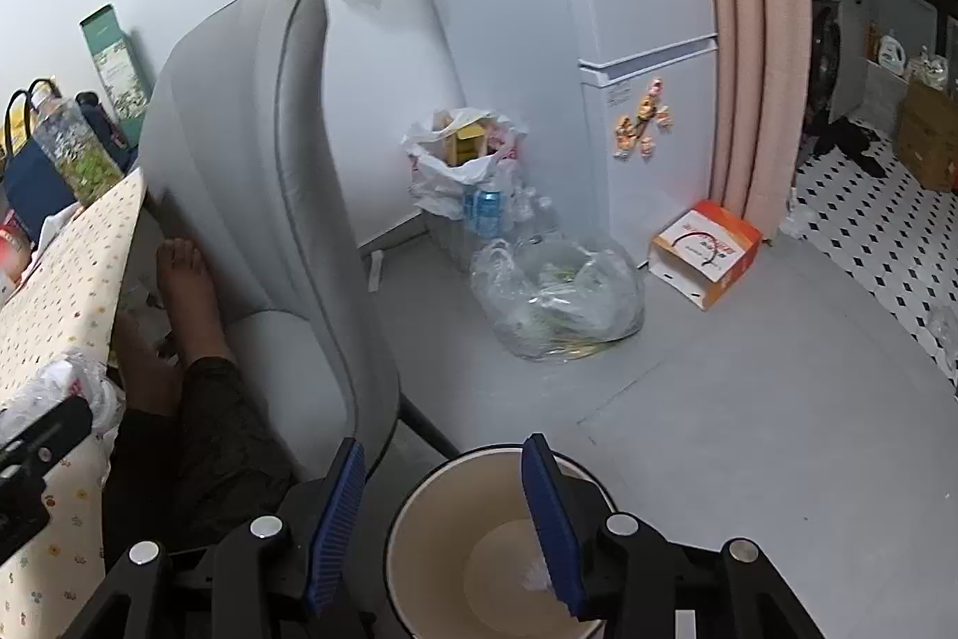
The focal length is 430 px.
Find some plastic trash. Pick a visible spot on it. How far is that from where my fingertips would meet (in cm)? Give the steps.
Where the fingertips would meet: at (443, 453), depth ≈ 12.9 cm
Plastic trash: at (553, 295), depth ≈ 83.8 cm
Forward = object depth − fingertip depth = 83.8 − 12.9 = 70.9 cm
Right of the fingertips ≈ 22.9 cm
Down from the fingertips ≈ -11.6 cm
Straight-line distance = √(forward² + right² + down²) = √(70.9² + 22.9² + (-11.6)²) = 75.4 cm
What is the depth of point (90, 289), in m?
0.29
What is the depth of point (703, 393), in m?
0.80
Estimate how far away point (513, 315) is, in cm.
89.8
